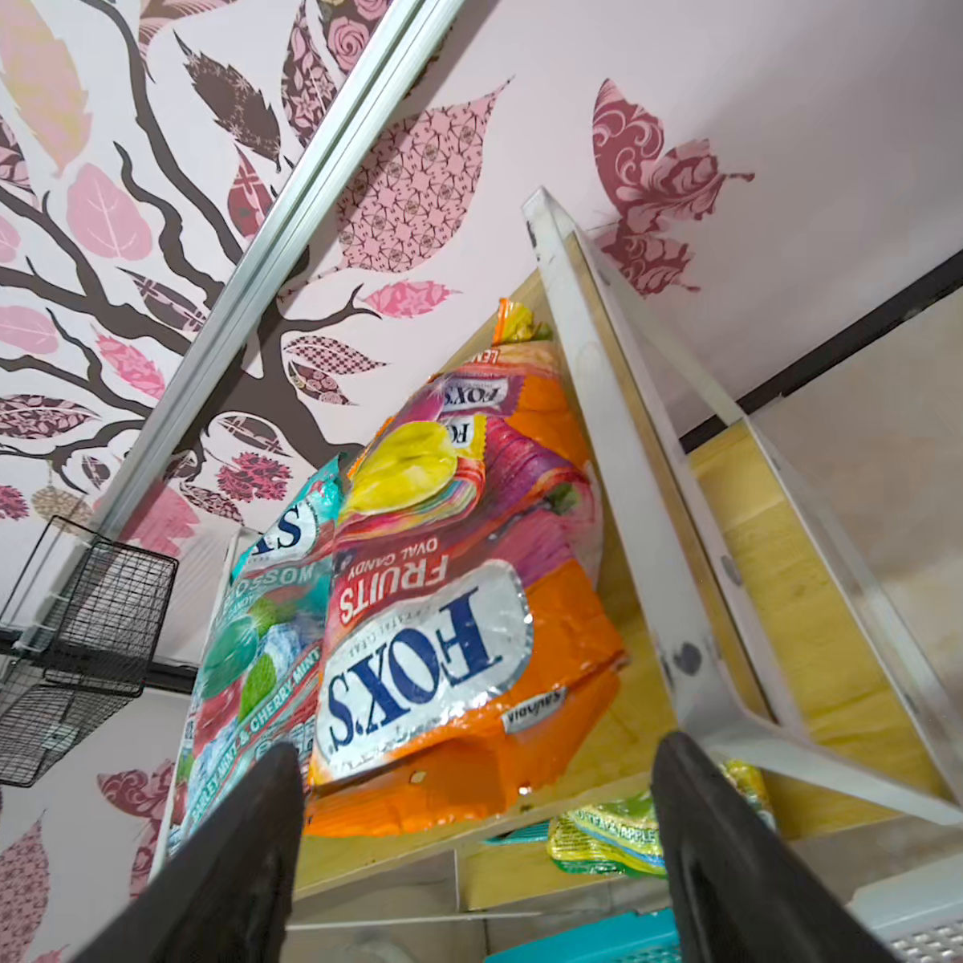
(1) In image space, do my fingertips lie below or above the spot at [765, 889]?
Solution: Above.
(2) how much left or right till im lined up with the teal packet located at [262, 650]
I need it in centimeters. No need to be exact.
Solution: Left 9cm.
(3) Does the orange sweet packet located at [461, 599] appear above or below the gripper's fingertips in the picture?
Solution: Above.
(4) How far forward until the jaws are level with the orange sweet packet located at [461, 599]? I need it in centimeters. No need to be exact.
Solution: Approx. 5cm.
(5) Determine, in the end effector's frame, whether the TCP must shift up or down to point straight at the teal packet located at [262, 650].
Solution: Down.
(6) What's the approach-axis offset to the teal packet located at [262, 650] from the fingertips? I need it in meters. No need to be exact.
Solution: Approx. 0.12m.
